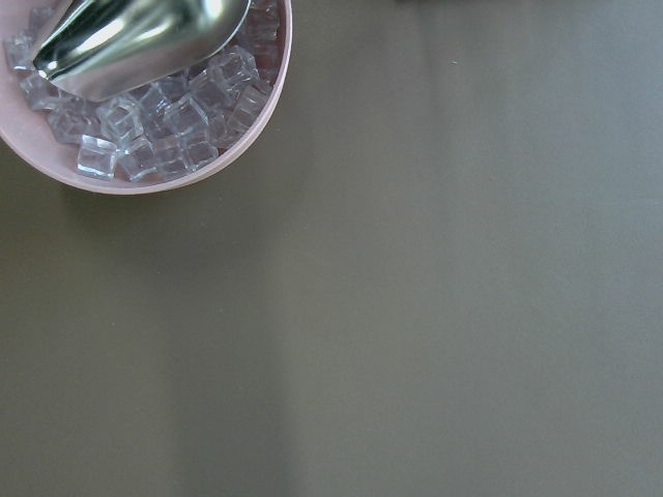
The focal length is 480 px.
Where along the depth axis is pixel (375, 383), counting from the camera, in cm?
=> approx. 37.3 cm
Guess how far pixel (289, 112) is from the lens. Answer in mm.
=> approx. 378 mm
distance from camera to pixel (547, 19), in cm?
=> approx. 37.4 cm
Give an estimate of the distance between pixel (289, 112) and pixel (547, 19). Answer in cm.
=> approx. 21.5 cm
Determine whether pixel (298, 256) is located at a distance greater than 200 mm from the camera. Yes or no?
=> yes
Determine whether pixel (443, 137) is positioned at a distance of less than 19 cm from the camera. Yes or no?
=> no
